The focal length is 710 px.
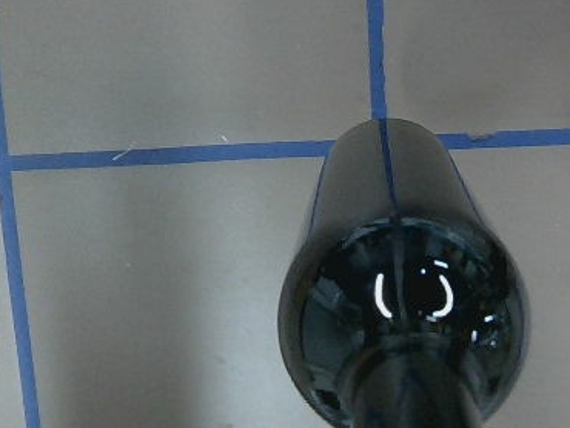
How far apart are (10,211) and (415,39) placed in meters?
0.281

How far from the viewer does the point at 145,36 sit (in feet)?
1.481

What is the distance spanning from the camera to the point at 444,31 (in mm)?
422

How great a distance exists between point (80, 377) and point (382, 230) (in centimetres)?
36.3

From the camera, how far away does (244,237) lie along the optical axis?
0.461 m

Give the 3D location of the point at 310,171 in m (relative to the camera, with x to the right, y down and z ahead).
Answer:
(0.016, -0.027, 0.448)

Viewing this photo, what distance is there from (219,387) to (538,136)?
262 millimetres

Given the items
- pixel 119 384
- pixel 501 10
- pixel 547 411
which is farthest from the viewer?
pixel 119 384

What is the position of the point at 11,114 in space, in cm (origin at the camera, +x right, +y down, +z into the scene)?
(-17.1, -6.3, 47.3)

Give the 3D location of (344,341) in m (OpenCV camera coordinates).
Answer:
(0.015, 0.032, 0.181)

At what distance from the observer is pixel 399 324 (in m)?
0.172

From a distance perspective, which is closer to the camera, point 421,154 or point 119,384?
point 421,154

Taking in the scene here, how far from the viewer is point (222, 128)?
45.3 cm

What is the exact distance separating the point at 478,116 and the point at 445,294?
27.5cm

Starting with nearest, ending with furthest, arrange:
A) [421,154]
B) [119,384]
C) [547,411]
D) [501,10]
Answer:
1. [421,154]
2. [501,10]
3. [547,411]
4. [119,384]

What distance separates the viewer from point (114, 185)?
0.469 meters

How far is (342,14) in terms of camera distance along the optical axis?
0.430m

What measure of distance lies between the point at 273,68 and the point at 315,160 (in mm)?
62

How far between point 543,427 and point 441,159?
10.68 inches

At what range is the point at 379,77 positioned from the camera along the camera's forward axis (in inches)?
17.03

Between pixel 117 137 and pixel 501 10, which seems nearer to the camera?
pixel 501 10

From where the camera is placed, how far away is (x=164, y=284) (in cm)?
47.4

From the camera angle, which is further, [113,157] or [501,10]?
[113,157]
